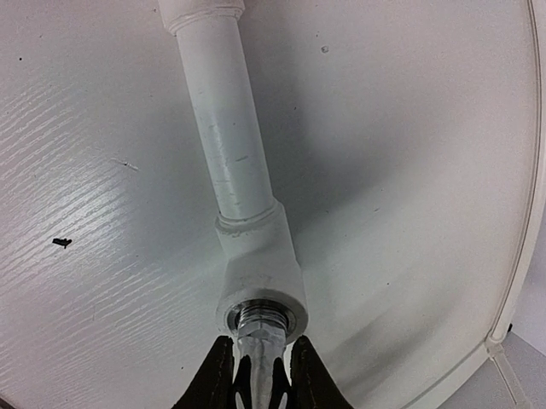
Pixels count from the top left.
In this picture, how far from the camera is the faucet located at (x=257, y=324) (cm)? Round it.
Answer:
10cm
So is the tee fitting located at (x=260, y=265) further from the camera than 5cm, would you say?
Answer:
Yes
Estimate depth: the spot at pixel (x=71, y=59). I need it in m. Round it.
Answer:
0.10m
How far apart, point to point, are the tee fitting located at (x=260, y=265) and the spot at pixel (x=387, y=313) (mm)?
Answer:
177mm
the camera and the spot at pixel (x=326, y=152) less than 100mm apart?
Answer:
No
